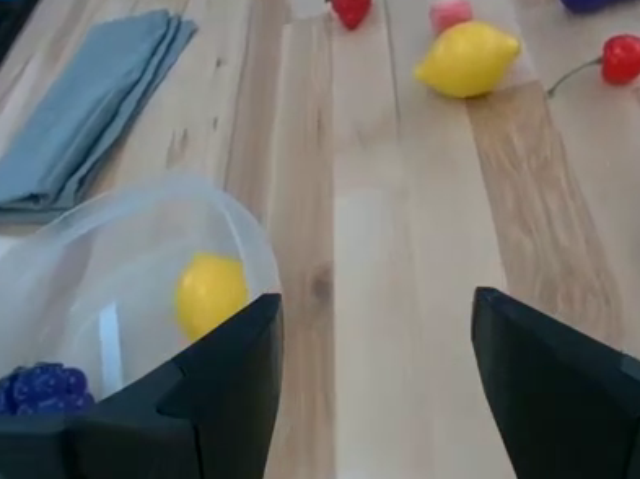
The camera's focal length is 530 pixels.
Question: Swinging the camera right or left: which one points it more away from the yellow fruit @ 463,67?
A: left B: right
Answer: A

Question: Pushed sideways the long way to the frame's border, which border does the yellow fruit @ 463,67 hit, left or right?
A: left B: right
Answer: A

